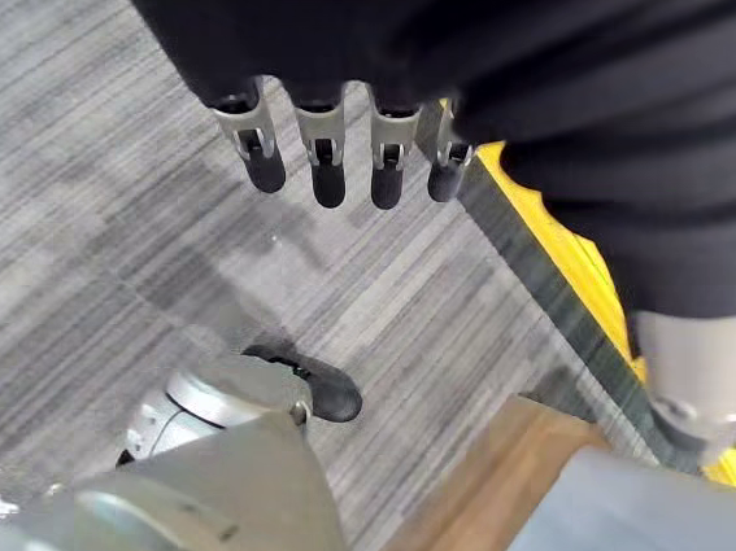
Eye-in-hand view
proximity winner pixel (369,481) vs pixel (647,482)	Pixel (647,482)
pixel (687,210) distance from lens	7 cm
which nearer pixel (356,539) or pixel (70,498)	Pixel (70,498)
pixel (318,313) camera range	63 cm
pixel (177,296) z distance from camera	56 cm
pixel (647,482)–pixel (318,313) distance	47 cm
